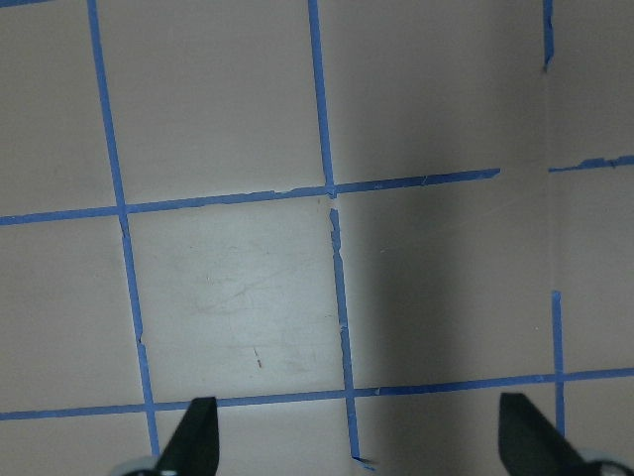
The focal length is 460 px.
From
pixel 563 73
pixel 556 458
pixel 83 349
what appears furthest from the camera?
pixel 83 349

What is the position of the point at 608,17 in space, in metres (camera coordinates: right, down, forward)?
(0.302, -0.231, 0.478)

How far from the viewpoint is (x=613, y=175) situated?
49.8 cm

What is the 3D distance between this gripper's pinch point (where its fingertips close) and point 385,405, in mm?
409

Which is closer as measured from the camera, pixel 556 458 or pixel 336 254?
pixel 556 458

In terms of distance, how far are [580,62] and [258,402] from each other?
522 mm

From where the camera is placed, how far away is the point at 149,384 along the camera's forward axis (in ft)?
1.801

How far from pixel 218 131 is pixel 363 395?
1.136ft

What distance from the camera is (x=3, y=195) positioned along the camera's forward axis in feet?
1.730

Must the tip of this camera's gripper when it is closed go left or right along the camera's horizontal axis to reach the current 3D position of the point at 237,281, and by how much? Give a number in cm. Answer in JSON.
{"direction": "left", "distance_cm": 10.9}

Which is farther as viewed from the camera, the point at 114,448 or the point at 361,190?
the point at 114,448

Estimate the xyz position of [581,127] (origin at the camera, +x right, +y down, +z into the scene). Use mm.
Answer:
(281, -118, 493)

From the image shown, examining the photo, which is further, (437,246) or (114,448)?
(114,448)

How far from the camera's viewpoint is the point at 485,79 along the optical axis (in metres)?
0.491

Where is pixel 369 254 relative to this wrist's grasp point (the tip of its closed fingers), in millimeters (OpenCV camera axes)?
(42, -39, 359)

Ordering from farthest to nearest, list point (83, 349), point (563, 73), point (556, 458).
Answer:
point (83, 349), point (563, 73), point (556, 458)

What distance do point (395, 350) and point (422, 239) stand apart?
13.3 cm

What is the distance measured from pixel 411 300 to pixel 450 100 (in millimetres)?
225

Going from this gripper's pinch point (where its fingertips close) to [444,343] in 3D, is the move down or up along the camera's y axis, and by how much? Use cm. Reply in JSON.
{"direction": "down", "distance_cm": 6.4}

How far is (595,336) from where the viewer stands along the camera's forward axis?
52.1cm

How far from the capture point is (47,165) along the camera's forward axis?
0.521 m

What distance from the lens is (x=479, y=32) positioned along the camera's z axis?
485 millimetres

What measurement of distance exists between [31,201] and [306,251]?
32.3cm

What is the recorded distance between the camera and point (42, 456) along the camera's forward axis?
22.30 inches

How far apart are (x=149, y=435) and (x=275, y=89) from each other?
0.437 m

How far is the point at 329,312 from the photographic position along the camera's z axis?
20.84 inches

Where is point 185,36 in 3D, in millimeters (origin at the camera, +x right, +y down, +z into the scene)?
(-147, -218, 498)
